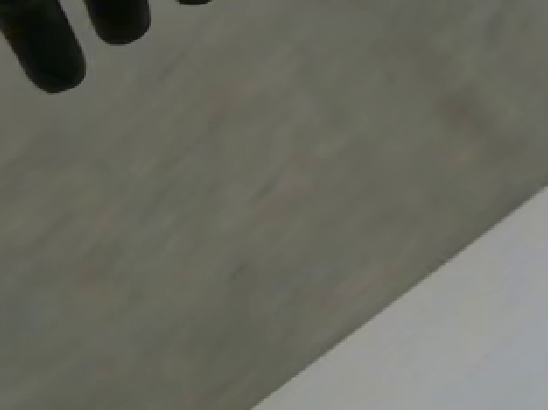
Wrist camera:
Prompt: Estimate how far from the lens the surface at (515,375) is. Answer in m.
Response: 0.386 m.

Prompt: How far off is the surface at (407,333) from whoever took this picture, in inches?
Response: 20.5 in.

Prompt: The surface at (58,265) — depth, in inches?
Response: 20.7 in.

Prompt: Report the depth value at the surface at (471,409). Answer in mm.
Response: 380 mm.

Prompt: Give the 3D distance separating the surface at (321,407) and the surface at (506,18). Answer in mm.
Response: 379 mm.

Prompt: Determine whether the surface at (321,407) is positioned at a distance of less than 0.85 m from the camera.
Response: Yes.

